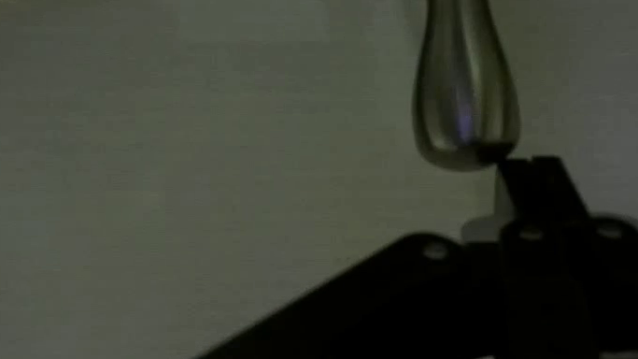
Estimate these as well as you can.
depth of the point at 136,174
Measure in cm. 35.9 cm
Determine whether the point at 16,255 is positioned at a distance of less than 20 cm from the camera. no
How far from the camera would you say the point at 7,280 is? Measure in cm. 37.7 cm
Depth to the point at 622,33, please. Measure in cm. 28.1 cm
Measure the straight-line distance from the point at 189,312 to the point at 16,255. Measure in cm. 10.1 cm
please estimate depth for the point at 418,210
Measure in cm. 30.8 cm
